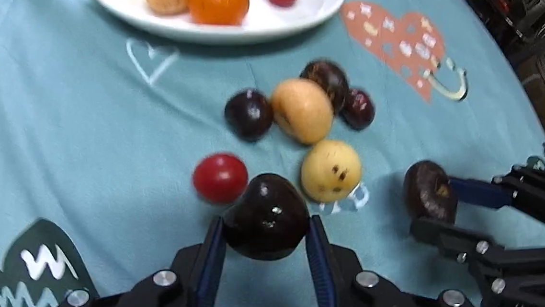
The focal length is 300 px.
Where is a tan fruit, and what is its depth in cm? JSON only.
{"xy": [303, 110], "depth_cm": 17.5}
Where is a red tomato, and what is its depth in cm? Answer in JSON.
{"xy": [220, 177], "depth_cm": 15.9}
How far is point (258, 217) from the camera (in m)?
0.11
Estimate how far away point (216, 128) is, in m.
0.19
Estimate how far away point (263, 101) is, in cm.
18.6
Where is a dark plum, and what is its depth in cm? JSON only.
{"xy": [265, 211], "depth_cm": 10.8}
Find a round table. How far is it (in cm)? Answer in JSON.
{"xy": [26, 112], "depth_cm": 16.2}
